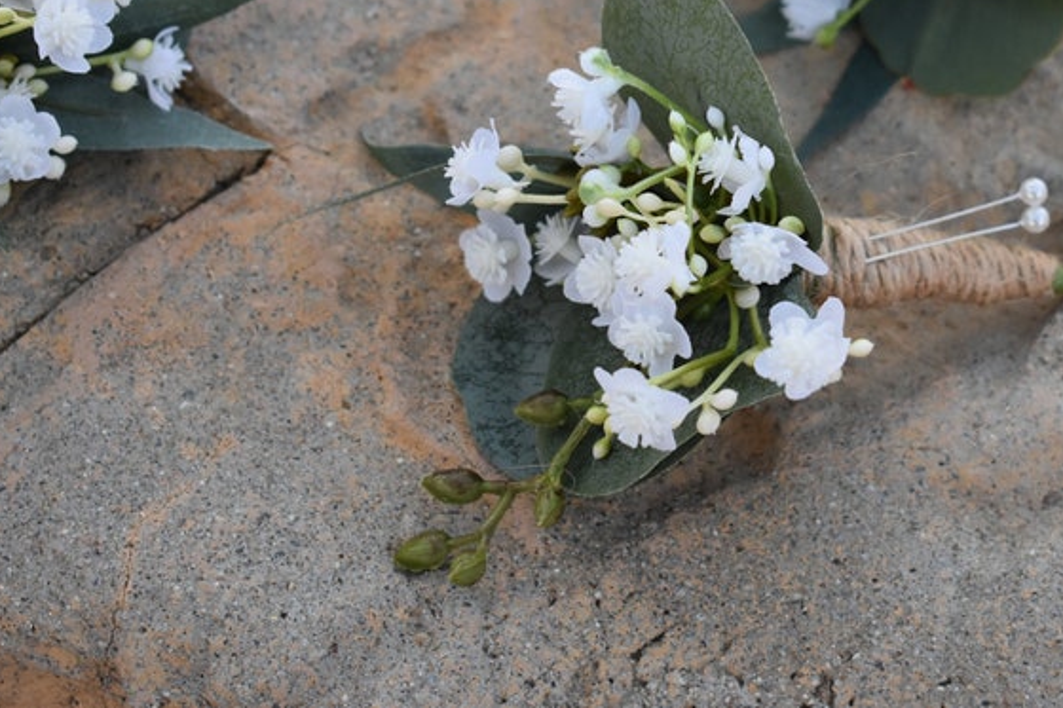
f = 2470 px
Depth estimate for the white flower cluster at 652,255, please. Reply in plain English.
The depth of the white flower cluster at 652,255 is 37.5 centimeters.
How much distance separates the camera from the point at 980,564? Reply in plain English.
Relative to the camera, the point at 980,564 sits at a depth of 41.0 centimeters.
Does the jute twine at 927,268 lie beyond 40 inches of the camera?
no
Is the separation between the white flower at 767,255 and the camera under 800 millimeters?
yes
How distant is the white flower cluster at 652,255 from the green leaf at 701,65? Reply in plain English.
The distance of the green leaf at 701,65 from the white flower cluster at 652,255 is about 3.7 centimeters.
